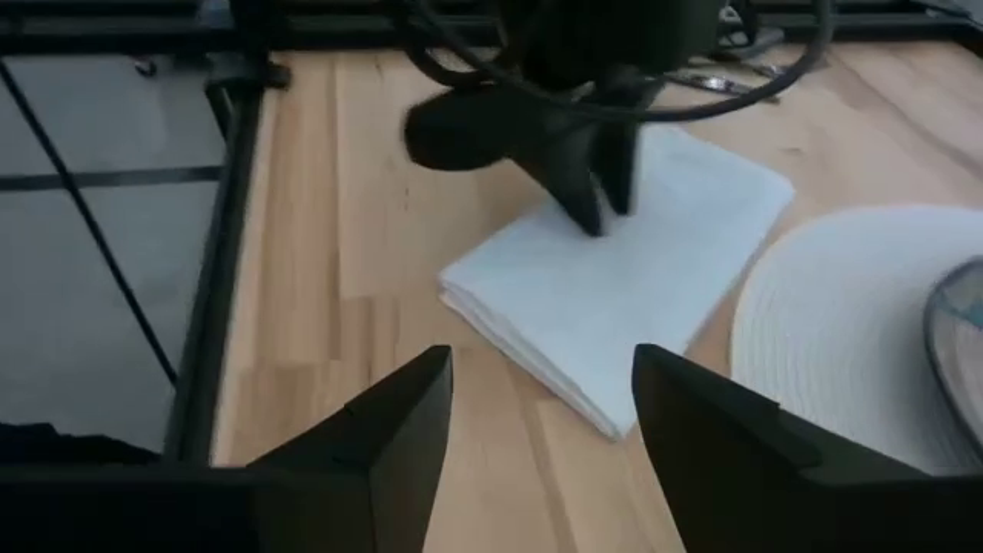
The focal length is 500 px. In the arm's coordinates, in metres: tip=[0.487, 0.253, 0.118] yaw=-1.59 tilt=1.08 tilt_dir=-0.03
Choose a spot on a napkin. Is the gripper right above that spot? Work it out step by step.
Napkin: at (616, 307)
Where the gripper would land: (512, 522)
Offset right in the picture: about 0.058 m
Offset up in the picture: about 0.110 m
Picture right, in the arm's axes = (cos(yaw), sin(yaw)) = (cos(-1.59), sin(-1.59)) = (-0.019, -1.000)
Picture up, in the arm's axes = (-sin(yaw), cos(yaw)) = (1.000, -0.019)
Move = offset right * picture right + offset up * picture up = 0.058 * (-0.019, -1.000) + 0.110 * (1.000, -0.019) = (0.109, -0.060) m
Target = tip + move = (0.487, 0.253) + (0.109, -0.060) = (0.596, 0.193) m
Distance to move = sqrt(0.109^2 + (-0.060)^2) = 0.124 m
Lined up (within 0.02 m)? 0.124 >= 0.02, so no
